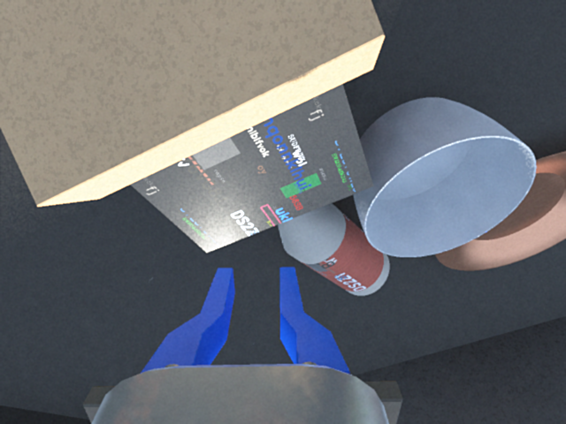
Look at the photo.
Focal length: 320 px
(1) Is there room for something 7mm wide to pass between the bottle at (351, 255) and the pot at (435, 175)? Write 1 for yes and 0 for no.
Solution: 1
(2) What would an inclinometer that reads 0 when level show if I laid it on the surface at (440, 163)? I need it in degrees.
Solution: 0
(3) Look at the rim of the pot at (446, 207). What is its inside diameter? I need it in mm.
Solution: 129
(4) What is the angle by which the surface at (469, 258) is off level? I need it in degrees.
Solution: 26
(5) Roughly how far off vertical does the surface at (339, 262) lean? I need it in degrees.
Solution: 79
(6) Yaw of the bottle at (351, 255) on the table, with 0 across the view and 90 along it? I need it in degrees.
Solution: 51
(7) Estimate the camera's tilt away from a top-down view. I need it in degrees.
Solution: 47
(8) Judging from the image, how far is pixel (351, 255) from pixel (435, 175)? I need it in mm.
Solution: 117
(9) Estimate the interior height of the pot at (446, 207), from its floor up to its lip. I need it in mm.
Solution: 67
